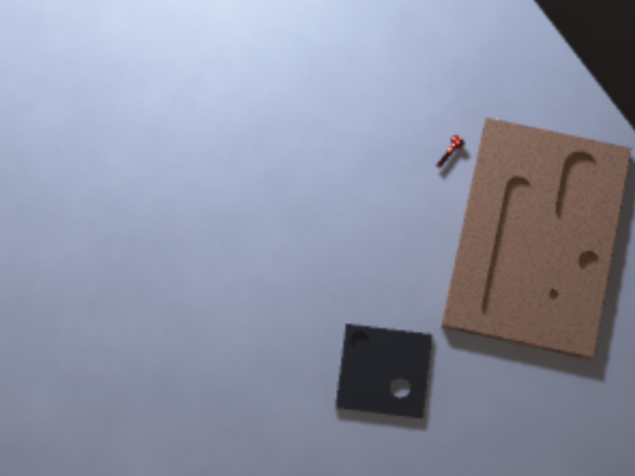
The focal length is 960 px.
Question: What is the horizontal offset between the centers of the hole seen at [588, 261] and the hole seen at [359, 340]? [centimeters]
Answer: 22.7 centimetres

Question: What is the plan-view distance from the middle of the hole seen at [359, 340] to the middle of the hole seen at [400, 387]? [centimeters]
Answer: 5.7 centimetres

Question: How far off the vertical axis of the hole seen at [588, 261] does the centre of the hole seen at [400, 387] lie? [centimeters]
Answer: 21.2 centimetres

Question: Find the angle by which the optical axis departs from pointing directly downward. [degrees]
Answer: 15 degrees

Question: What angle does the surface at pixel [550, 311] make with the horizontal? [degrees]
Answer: 1 degree

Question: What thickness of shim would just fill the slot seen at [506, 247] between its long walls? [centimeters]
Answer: 2.4 centimetres

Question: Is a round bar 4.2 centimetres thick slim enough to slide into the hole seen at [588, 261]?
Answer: No

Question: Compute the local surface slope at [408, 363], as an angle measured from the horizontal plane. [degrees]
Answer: 0 degrees

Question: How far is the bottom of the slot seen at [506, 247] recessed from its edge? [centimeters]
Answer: 0.7 centimetres

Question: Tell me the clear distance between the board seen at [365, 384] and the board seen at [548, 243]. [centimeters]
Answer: 1.2 centimetres

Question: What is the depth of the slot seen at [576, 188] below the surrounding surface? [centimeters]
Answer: 0.8 centimetres

